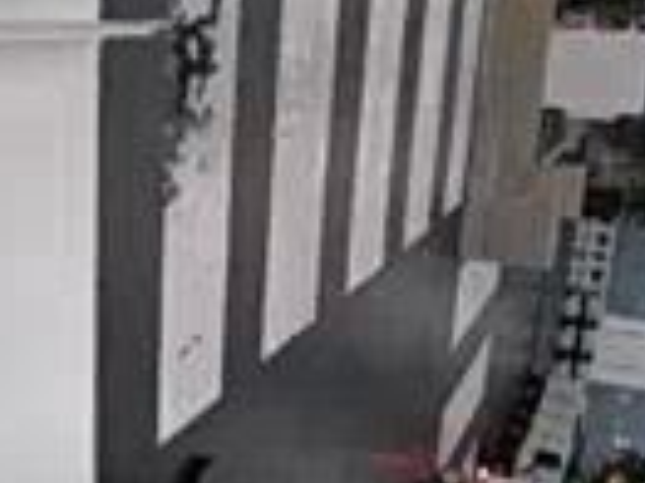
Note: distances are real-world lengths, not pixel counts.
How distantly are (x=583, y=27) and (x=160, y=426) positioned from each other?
6.696m

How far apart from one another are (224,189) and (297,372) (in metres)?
1.083

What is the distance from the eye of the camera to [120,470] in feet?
8.009

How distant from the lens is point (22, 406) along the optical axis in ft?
1.867

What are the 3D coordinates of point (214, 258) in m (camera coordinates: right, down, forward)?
(-0.292, 0.049, 2.840)

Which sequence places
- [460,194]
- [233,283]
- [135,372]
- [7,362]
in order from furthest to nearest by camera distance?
1. [460,194]
2. [233,283]
3. [135,372]
4. [7,362]

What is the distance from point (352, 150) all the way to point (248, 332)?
104.1cm

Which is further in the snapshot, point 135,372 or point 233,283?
point 233,283

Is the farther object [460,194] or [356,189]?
[460,194]

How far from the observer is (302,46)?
3.289 metres

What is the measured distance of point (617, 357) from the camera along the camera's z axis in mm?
14495

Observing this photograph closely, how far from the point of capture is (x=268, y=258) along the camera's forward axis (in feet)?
10.656

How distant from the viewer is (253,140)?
299.5cm

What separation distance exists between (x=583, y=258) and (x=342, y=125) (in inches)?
444.25

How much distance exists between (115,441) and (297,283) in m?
1.272

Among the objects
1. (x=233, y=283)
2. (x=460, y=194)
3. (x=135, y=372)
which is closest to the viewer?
(x=135, y=372)

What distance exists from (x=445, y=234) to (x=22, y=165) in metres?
5.612

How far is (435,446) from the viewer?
7.049 m

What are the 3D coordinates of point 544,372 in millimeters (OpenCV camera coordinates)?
(2887, 1743, 14265)

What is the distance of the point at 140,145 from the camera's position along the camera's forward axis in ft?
7.678

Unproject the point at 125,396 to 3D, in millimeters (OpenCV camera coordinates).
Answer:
(-456, 358, 2416)

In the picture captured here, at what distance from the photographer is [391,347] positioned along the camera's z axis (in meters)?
5.194

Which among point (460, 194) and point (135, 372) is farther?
point (460, 194)
